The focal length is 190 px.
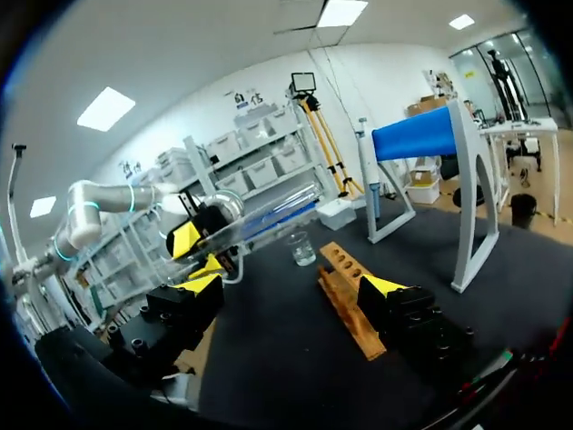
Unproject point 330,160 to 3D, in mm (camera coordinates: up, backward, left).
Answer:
(543, -1824, -433)

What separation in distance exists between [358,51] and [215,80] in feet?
7.927

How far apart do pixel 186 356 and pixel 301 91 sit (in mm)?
2527

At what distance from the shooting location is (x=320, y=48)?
2.148 metres

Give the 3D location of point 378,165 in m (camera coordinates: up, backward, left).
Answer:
(0.127, -0.440, -0.235)

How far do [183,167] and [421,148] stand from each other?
2176 mm

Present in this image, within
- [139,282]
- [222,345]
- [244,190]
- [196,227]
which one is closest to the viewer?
[196,227]

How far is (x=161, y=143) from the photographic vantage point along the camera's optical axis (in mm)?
2135

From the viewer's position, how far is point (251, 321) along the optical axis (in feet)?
1.305

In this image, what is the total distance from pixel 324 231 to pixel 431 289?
1.575 ft

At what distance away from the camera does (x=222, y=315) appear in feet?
1.539

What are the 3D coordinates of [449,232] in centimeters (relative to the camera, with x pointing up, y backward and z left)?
(-4.3, -31.9, -37.0)

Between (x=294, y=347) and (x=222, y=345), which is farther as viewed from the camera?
(x=222, y=345)

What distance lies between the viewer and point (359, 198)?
0.759 metres

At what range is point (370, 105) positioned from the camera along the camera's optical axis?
94.70 inches

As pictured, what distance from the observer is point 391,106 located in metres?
2.448

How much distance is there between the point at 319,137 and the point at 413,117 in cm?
163.8

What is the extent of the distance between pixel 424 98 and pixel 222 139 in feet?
11.592

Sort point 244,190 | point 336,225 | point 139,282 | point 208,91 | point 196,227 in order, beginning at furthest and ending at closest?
point 139,282, point 208,91, point 244,190, point 336,225, point 196,227

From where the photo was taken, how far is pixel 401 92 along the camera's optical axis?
242.1 centimetres

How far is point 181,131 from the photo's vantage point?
7.065ft

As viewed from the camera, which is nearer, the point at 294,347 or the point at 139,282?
the point at 294,347

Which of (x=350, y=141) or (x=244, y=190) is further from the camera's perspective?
(x=350, y=141)
